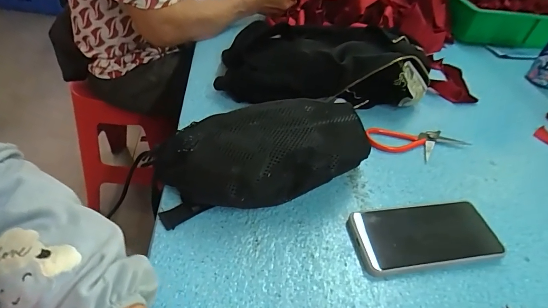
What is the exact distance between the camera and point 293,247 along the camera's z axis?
0.36 m

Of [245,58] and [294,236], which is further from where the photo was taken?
[245,58]

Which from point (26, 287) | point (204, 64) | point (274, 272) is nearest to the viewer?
point (26, 287)

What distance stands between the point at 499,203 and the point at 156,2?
60.9 cm

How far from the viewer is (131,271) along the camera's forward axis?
0.886 feet

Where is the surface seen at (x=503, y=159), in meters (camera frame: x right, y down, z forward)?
(0.338, 0.007, 0.494)

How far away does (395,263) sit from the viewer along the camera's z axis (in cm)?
35.1

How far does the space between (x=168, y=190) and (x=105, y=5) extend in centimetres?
47.8

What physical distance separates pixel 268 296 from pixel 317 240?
83 millimetres

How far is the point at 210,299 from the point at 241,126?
179 millimetres

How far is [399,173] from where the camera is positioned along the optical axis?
46.1cm

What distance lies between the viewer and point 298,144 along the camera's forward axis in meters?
0.36

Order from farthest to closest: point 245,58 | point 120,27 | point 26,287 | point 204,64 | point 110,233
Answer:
point 120,27 > point 204,64 > point 245,58 > point 110,233 > point 26,287

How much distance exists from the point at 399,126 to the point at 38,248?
48.5 cm

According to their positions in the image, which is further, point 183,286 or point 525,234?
point 525,234

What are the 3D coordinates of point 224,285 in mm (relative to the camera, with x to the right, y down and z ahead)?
(-48, 128, 328)

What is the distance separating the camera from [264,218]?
15.32 inches

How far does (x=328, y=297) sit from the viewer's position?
12.97 inches

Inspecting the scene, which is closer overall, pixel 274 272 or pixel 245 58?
pixel 274 272

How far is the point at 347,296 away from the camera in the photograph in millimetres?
332

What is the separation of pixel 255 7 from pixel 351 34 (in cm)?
26.1

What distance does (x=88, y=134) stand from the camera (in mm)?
946

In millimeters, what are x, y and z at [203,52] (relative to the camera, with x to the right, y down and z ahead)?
(-131, -189, 627)
